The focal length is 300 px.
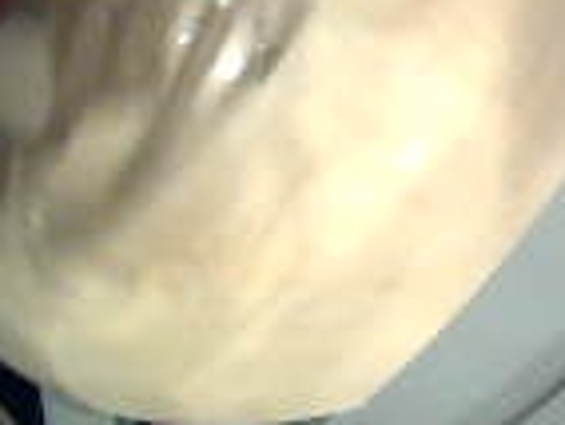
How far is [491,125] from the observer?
0.407 ft

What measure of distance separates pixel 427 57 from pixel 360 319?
0.183 meters

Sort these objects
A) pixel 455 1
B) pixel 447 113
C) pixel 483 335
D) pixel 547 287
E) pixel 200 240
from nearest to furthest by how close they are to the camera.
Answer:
pixel 455 1 < pixel 447 113 < pixel 200 240 < pixel 547 287 < pixel 483 335

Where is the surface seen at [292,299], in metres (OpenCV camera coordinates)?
(0.003, 0.049, 0.180)

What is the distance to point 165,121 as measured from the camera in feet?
0.337

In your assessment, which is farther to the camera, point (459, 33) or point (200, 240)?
point (200, 240)

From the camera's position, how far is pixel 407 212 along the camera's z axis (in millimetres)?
153

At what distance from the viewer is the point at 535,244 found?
535 millimetres

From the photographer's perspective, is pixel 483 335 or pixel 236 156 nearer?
pixel 236 156

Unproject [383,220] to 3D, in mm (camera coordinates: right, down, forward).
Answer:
(51, 5, 153)

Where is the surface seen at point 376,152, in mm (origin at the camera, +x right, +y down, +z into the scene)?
(39, -25, 123)

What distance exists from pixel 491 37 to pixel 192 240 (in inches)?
6.22

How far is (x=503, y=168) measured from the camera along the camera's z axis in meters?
0.149

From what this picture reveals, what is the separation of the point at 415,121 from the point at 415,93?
0.045 ft

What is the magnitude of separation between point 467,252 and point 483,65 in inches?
5.88

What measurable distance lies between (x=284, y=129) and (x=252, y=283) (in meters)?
0.086

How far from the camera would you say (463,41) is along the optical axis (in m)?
0.092

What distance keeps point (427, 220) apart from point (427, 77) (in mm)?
89

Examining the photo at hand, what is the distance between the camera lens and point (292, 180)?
12.6 cm

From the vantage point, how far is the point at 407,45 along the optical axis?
0.092 metres

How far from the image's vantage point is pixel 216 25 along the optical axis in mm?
84

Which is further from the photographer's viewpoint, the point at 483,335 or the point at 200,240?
the point at 483,335

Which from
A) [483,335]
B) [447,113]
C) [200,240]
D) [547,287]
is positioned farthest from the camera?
[483,335]
